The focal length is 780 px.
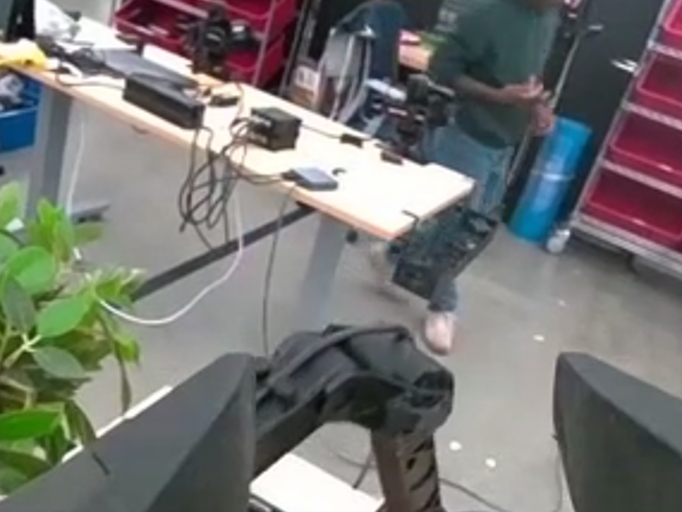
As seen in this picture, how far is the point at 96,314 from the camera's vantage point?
464mm

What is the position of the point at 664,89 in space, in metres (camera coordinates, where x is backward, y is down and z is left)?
(-4.824, -1.037, -2.015)

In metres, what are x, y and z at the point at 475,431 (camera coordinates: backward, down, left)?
(-2.948, 0.669, -0.510)

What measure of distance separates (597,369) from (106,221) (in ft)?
11.334

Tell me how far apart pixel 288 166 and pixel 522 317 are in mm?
2073

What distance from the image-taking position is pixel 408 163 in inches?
106.82

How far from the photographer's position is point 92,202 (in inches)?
138.20

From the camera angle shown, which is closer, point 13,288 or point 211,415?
point 211,415

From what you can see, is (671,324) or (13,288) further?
(671,324)

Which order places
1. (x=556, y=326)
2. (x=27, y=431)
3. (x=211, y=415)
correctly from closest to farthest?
(x=211, y=415), (x=27, y=431), (x=556, y=326)

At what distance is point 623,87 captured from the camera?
16.219 ft

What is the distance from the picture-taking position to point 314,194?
216.2cm

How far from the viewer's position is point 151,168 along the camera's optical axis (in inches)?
159.30

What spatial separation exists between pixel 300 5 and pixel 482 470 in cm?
379.6

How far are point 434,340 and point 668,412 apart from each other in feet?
10.869

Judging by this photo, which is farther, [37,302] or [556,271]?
[556,271]

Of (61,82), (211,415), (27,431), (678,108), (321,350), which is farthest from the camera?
(678,108)

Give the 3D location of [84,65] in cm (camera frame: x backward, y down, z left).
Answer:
(-262.1, -64.4, 86.7)

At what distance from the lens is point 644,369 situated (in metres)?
3.819

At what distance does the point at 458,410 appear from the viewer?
10.026ft

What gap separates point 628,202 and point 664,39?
102.6 cm

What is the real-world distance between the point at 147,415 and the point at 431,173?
2.664 metres

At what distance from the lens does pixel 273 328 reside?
2.964 m
